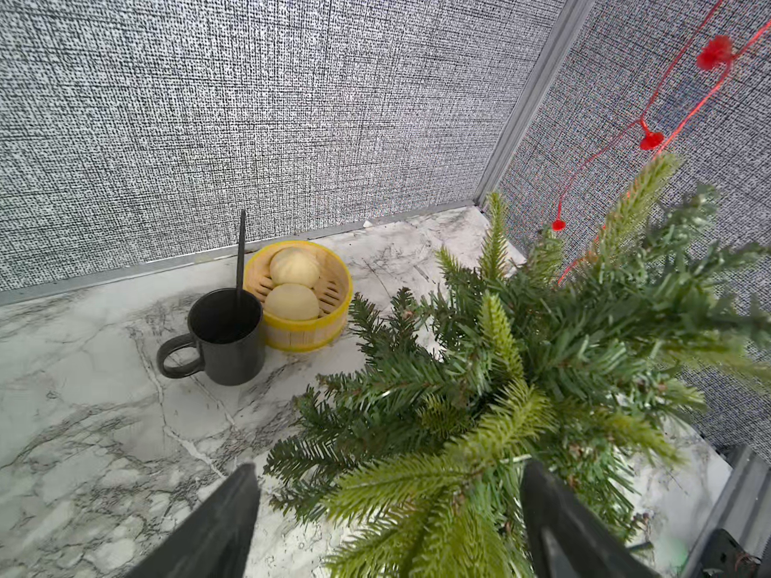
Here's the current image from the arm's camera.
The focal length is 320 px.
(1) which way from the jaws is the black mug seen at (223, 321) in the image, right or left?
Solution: left
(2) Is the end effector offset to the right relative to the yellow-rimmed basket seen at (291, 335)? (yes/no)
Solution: yes
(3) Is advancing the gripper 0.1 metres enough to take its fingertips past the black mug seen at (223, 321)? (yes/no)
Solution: no
